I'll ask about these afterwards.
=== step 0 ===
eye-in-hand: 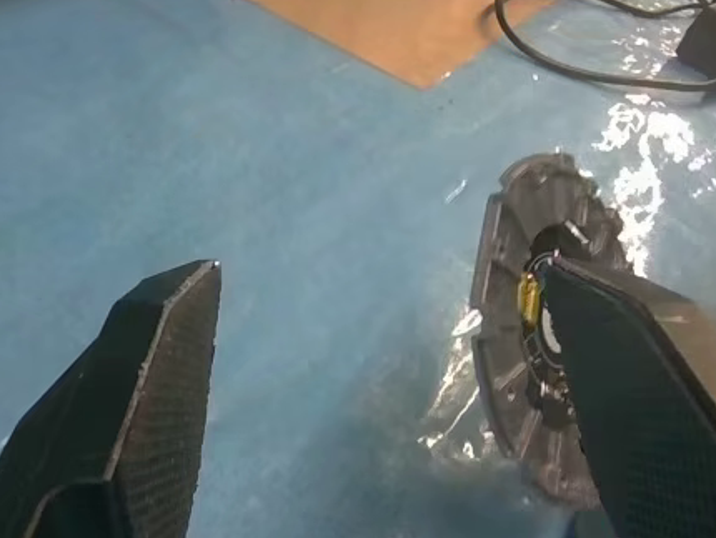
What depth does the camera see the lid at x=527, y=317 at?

179 millimetres

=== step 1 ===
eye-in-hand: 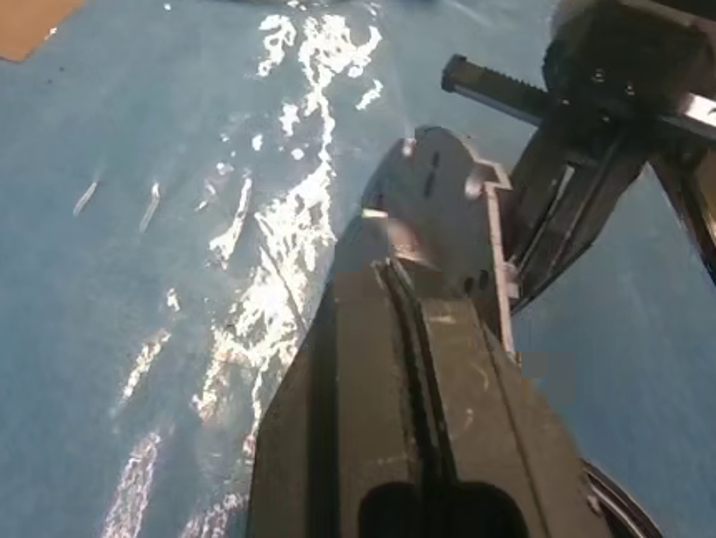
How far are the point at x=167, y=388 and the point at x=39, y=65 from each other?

182 millimetres

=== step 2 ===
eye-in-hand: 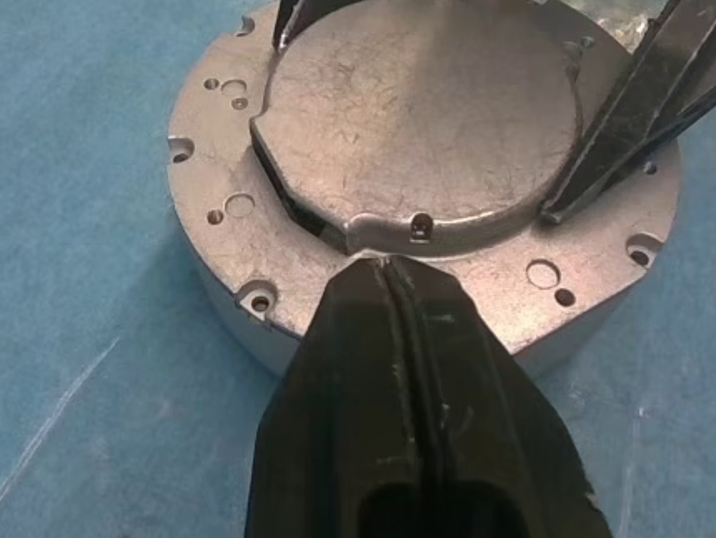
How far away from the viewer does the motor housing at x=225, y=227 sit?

108 millimetres

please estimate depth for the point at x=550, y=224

108 millimetres

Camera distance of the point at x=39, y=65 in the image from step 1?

286 millimetres

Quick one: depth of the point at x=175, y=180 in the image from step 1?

260 millimetres

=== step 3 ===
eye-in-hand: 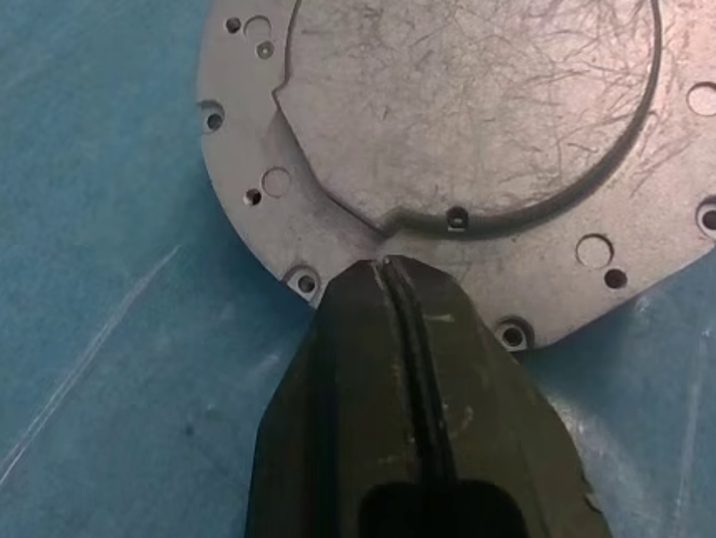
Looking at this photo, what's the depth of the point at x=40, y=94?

151 millimetres

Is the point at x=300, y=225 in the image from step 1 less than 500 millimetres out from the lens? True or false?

True

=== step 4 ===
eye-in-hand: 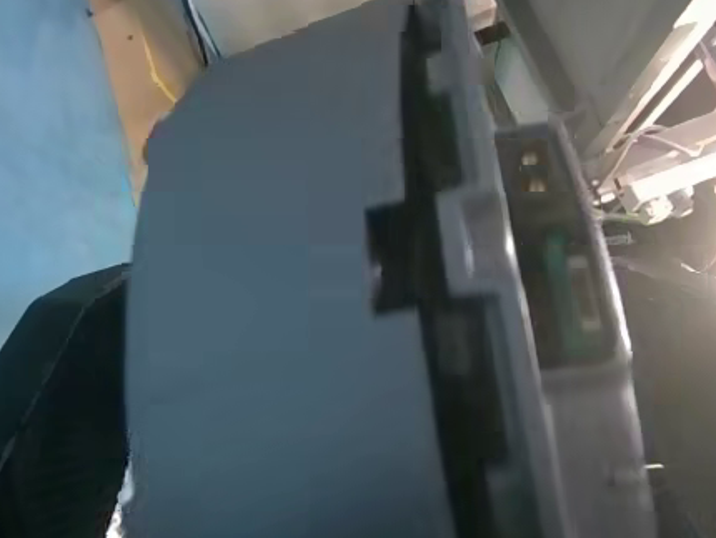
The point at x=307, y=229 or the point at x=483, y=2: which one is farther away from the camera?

The point at x=483, y=2

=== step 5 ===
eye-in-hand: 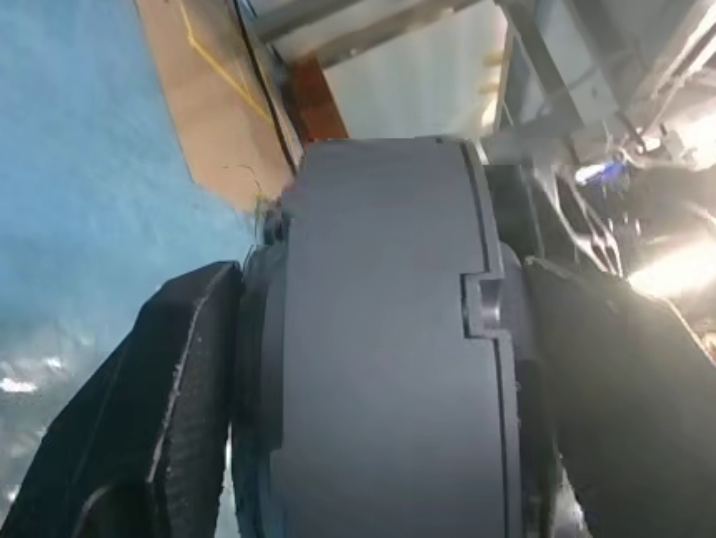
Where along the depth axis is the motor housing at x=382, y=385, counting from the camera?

83 millimetres

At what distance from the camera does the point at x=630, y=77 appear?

810 millimetres

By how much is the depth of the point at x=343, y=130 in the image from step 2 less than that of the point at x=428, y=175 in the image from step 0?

222 millimetres

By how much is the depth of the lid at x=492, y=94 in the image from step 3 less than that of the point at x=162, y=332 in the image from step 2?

33 millimetres

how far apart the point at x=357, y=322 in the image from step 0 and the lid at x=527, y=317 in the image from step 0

82 millimetres

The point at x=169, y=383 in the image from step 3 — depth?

123 millimetres

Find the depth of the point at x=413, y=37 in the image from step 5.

1056 millimetres

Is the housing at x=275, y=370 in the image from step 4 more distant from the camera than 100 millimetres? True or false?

False

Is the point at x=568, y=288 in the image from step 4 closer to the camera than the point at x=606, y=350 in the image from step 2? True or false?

True

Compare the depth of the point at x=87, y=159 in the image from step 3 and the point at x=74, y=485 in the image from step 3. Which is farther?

The point at x=87, y=159 in the image from step 3

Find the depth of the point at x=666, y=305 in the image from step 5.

82 millimetres

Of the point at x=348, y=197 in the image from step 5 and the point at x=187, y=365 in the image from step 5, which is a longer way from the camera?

The point at x=348, y=197 in the image from step 5

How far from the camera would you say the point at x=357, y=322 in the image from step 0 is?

247 millimetres

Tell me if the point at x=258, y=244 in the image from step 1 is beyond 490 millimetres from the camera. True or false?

False

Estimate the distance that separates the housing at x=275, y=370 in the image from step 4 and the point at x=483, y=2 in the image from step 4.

1002 millimetres

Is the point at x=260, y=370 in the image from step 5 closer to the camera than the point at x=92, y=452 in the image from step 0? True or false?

False

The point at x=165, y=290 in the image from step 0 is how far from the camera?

86 millimetres

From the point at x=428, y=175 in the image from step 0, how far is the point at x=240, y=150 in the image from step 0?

94 millimetres

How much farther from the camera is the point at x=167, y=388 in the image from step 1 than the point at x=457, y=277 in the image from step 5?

105 millimetres

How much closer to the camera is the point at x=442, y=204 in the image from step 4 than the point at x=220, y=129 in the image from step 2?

54 millimetres

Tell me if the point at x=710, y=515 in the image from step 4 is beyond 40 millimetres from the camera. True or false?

True

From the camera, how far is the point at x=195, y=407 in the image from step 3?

121 millimetres

